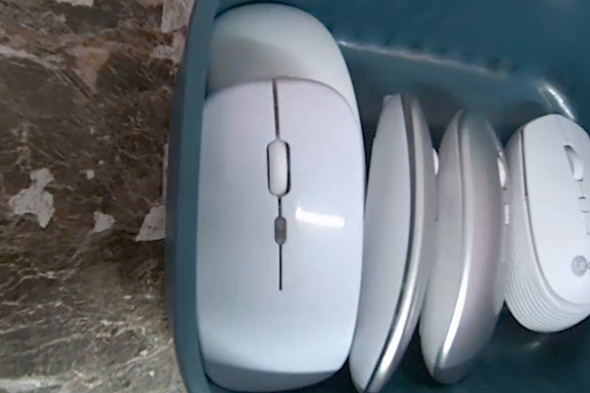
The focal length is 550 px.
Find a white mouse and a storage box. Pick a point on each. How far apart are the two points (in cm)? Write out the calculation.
White mouse: pixel (281, 172), depth ≈ 16.7 cm
Storage box: pixel (467, 26), depth ≈ 23.3 cm
Offset across the image ≈ 10.3 cm
Depth offset = 23.3 - 16.7 = 6.6 cm
Distance = √(offset across the image² + depth offset²) = √(10.3² + 6.6²) = 12.2 cm
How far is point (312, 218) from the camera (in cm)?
17.3
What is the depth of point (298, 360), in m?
0.19
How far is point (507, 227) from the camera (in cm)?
23.5
